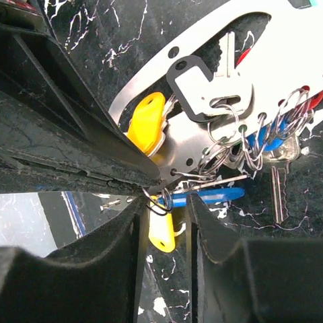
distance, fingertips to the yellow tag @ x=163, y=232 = 0.054 meters
